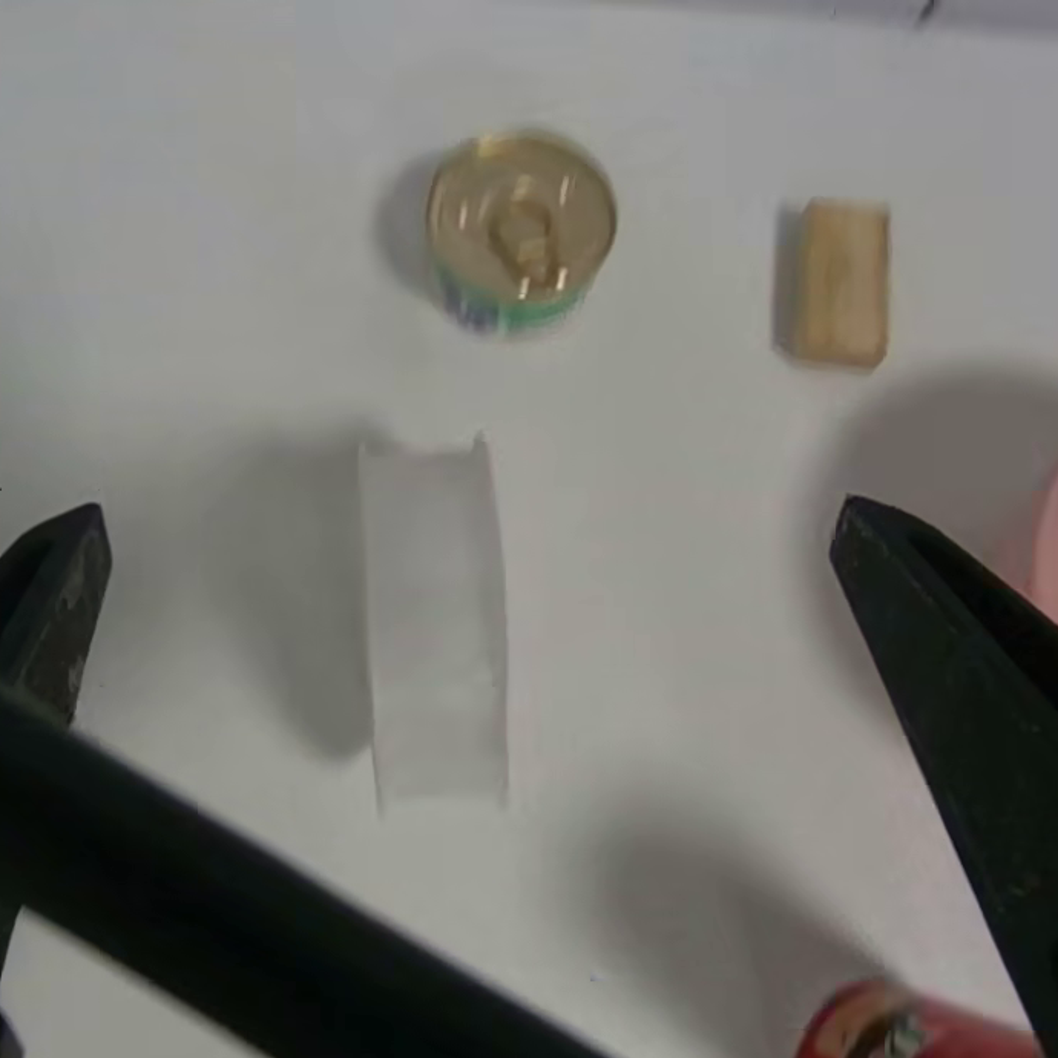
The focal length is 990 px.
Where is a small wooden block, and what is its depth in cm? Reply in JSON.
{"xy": [841, 312], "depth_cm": 35.4}
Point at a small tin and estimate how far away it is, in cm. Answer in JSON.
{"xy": [520, 197], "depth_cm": 34.4}
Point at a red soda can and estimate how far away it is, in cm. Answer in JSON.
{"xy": [888, 1032], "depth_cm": 26.2}
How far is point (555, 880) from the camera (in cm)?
31.8
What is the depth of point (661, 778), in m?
0.33
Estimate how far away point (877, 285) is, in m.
0.36
